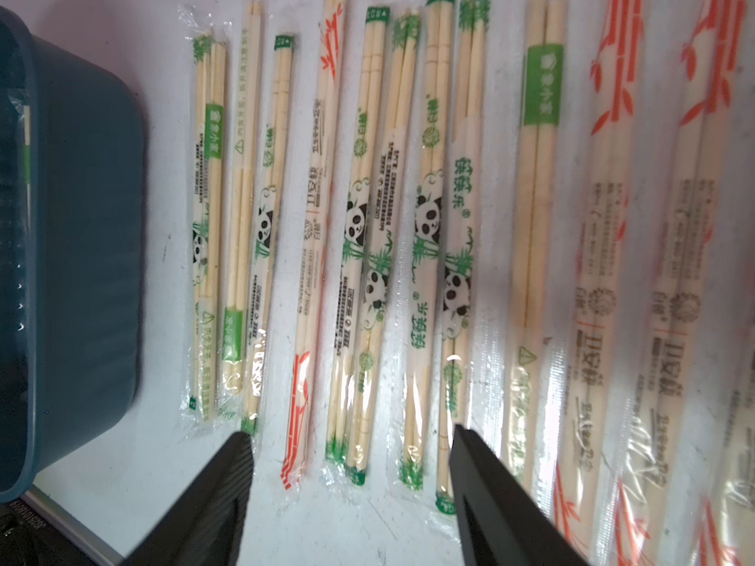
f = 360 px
(1) For a straight-on approach to the teal storage box at 17,124, what lateral and vertical repositioning does the gripper need first in metres? Format: JSON Positive means right and up.
Solution: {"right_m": -0.273, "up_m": 0.043}
(2) Need depth of the teal storage box at 17,124 from the camera. (in metres) Format: JSON
Solution: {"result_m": 0.283}
